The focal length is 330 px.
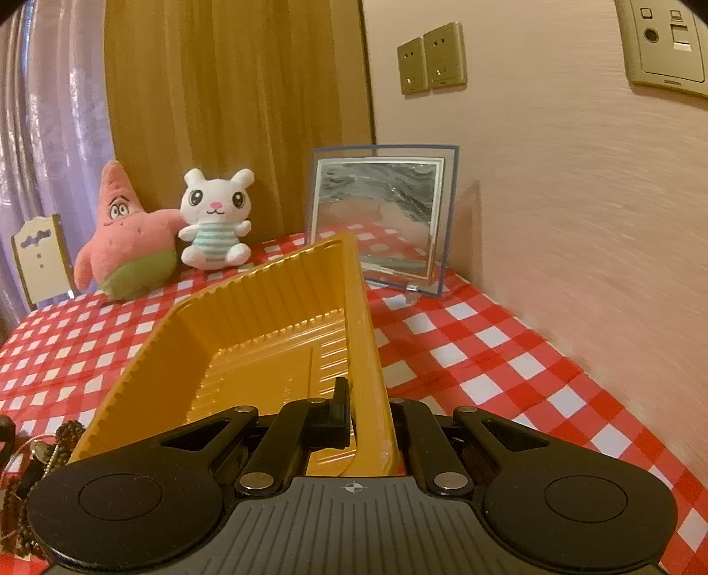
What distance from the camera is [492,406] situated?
9.23 inches

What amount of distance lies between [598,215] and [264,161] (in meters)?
0.538

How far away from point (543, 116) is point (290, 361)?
0.307 meters

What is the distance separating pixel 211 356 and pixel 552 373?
1.039ft

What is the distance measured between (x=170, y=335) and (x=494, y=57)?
416mm

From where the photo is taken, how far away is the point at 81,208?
3.529ft

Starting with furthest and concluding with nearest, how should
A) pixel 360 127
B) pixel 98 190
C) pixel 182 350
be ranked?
1. pixel 98 190
2. pixel 360 127
3. pixel 182 350

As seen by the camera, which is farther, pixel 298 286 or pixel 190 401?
pixel 298 286

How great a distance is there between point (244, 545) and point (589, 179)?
0.983ft

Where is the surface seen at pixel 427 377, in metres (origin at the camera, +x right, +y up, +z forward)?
(0.064, -0.062, 0.275)

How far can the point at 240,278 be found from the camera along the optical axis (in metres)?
0.280

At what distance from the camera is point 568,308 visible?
26.2cm

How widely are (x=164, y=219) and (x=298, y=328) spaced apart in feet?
1.215

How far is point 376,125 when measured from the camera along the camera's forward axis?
577 millimetres

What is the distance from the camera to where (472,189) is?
36.7 centimetres

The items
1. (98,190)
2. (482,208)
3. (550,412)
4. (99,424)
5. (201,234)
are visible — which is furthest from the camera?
(98,190)

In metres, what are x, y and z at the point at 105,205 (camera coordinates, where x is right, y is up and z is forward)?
(-0.427, 0.172, 0.433)

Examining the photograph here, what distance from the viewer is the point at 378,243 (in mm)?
401

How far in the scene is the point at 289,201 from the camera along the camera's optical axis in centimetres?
60.5

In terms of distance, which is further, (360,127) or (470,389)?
(360,127)

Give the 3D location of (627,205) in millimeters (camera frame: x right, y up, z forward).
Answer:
(203, 74, 174)

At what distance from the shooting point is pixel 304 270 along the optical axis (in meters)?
0.280

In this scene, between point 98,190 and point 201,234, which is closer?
point 201,234
